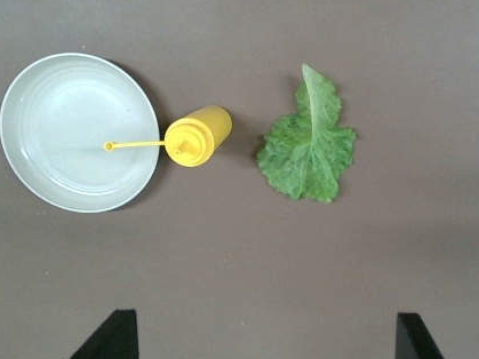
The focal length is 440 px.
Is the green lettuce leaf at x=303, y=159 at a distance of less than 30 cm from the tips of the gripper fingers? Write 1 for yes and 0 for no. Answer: 0
